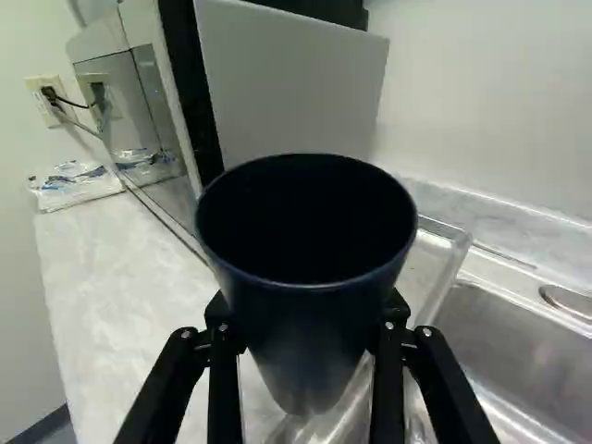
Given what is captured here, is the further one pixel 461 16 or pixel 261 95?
pixel 461 16

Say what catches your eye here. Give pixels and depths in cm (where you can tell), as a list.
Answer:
- dark blue cup [311,309]
- plastic packet [80,183]: 49.7 cm
- clear tray [446,251]

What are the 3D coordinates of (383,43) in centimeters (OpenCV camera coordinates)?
(11.8, -28.8, 32.5)

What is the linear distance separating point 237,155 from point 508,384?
1.726ft

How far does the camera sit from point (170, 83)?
0.166 meters

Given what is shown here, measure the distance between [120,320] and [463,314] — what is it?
496mm

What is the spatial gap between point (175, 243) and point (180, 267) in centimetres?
6.7

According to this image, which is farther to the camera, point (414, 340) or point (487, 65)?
point (487, 65)

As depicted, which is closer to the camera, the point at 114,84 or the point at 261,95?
the point at 261,95

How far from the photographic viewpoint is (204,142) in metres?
0.201

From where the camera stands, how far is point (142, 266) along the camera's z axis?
0.340 m

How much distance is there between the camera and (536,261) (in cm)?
36.2

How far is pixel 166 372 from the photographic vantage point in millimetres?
97

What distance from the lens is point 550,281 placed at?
0.325m

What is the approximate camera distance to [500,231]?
1.262 ft

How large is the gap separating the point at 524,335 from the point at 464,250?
142 mm

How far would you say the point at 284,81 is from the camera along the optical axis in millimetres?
216

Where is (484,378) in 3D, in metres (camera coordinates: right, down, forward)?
(0.304, 0.247, 0.361)
